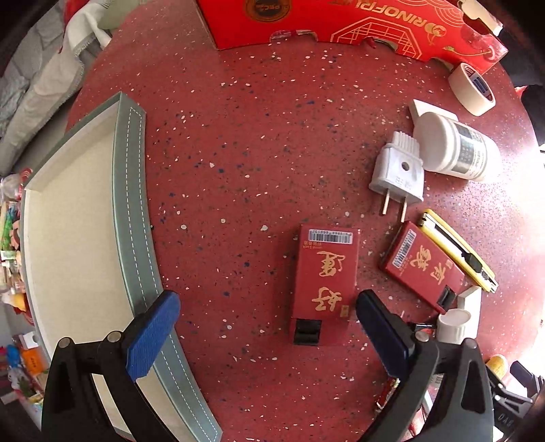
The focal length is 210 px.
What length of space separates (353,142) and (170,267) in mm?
165

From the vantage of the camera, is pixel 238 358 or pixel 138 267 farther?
pixel 238 358

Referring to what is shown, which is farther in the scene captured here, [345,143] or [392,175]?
[345,143]

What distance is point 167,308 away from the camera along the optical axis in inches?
3.97

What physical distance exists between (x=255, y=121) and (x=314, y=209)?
7.9 cm

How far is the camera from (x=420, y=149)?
11.1 cm

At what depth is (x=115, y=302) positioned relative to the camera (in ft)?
0.471

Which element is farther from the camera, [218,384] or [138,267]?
[218,384]

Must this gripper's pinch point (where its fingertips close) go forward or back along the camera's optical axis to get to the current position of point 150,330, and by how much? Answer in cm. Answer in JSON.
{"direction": "back", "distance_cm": 5.3}

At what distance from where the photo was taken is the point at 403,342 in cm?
6.0

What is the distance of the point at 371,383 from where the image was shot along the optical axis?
12.7 centimetres

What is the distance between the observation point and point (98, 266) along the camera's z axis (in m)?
0.147

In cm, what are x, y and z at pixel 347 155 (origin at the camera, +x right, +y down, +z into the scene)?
(5.7, -5.4, 13.5)

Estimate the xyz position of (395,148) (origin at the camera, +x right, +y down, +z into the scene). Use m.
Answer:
(0.086, -0.057, 0.113)

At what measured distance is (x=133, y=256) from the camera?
115 mm

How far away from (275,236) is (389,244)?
0.267 ft

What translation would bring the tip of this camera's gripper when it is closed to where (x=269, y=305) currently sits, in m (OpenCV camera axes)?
(0.002, 0.015, 0.006)

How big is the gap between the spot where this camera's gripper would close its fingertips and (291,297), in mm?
20

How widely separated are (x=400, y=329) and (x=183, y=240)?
5.66 inches

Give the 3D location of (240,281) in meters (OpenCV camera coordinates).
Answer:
(-0.018, 0.033, 0.139)

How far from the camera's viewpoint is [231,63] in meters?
0.146

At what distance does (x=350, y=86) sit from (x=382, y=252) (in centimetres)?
13.8

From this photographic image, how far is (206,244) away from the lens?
0.142m

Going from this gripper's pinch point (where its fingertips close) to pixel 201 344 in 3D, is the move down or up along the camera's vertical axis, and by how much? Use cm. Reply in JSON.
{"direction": "down", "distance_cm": 5.3}

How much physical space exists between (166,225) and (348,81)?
192 mm
